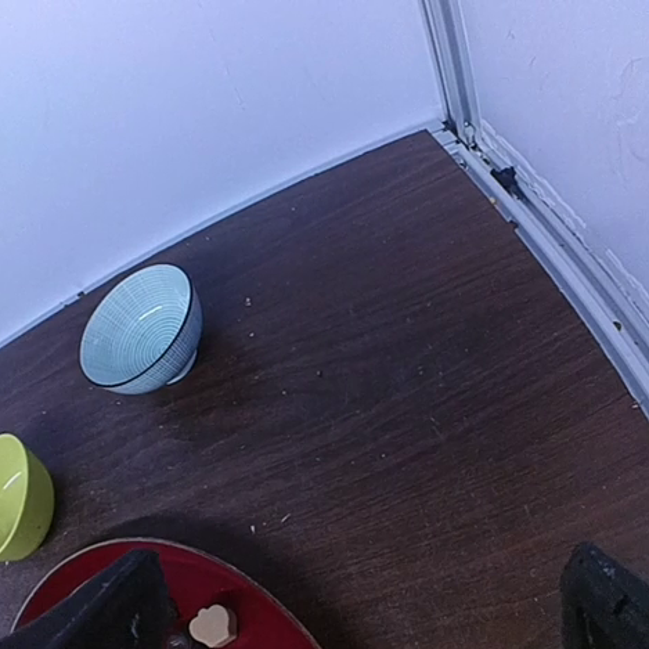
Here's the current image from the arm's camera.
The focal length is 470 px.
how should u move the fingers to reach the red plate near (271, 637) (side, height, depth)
Getting the fingertips onto the red plate requires moving 5 cm to the left, 16 cm down and 7 cm forward.
